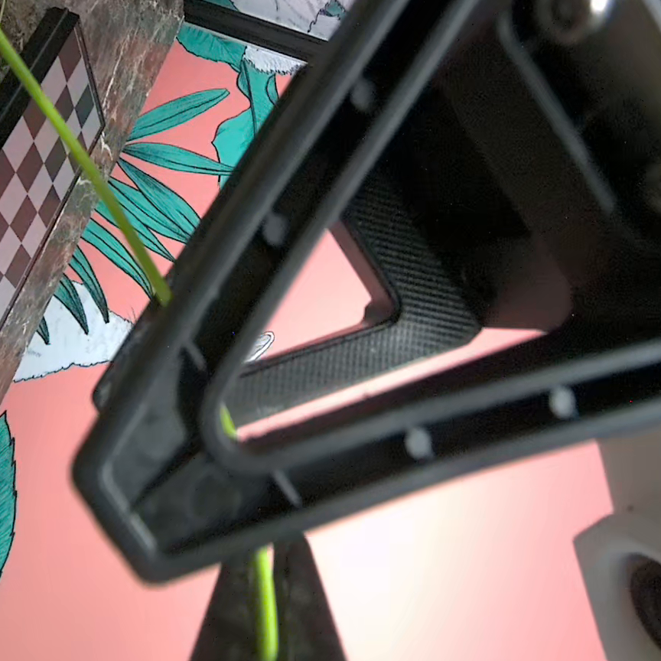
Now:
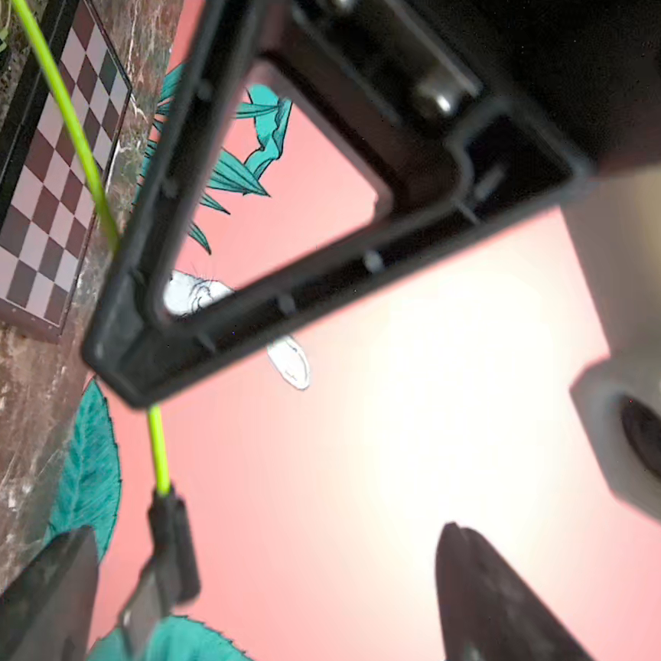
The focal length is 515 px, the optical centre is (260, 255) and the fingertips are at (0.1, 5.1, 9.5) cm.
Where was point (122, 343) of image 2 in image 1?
[147, 463]
